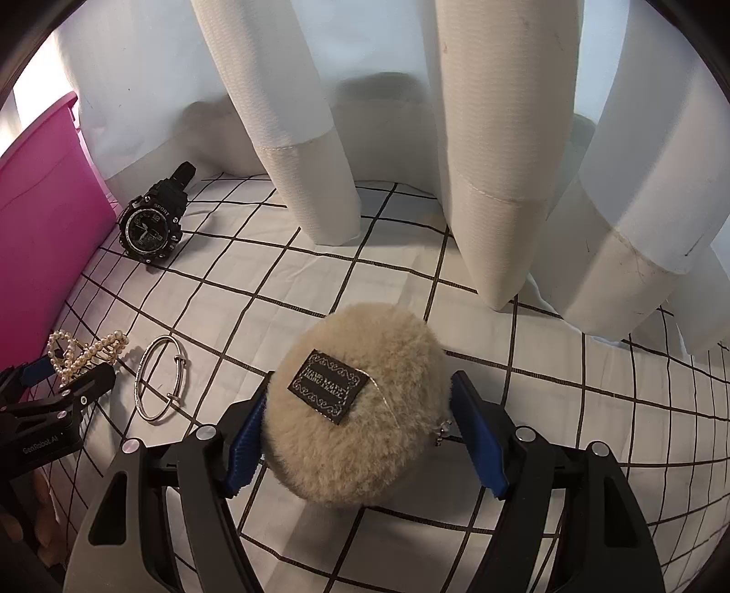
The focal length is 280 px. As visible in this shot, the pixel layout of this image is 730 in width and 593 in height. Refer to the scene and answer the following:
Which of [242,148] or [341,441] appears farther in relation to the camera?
[242,148]

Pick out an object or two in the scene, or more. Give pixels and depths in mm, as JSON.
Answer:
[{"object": "pouch", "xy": [354, 406], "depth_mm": 81}]

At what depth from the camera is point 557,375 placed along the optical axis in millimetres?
118

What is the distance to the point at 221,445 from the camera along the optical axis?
0.070 m

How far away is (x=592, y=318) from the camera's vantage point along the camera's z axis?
0.115 meters

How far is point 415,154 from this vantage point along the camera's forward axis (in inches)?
6.91

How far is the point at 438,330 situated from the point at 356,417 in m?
0.072

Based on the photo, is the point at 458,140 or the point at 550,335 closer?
the point at 458,140

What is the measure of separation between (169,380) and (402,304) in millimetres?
139

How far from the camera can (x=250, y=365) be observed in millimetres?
132

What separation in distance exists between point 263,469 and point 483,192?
147 millimetres

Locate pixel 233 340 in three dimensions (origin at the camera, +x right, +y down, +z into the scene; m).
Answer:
(-0.072, 0.016, 0.140)

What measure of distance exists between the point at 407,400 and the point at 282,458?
46 millimetres

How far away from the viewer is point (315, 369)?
0.090 m

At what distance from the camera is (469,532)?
86mm

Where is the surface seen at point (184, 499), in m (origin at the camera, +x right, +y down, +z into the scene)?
(-0.045, 0.046, 0.046)

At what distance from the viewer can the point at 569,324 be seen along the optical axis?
131 millimetres

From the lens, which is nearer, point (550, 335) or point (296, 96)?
point (296, 96)
